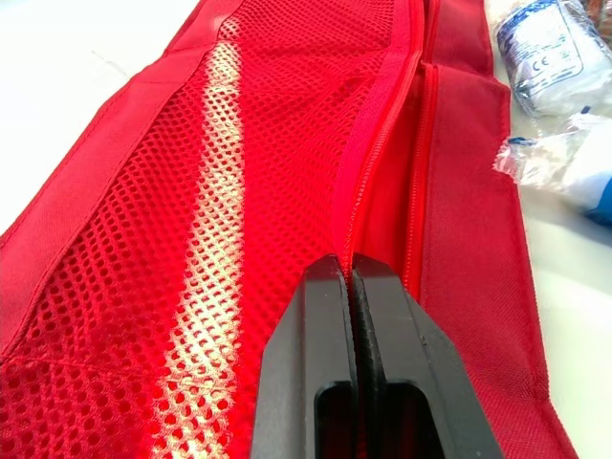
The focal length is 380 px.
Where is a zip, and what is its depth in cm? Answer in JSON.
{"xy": [417, 201], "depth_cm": 12.5}
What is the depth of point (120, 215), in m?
0.124
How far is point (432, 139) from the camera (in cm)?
14.0
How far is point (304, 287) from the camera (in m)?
0.075
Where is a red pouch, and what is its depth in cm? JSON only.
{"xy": [292, 134], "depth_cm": 14.2}
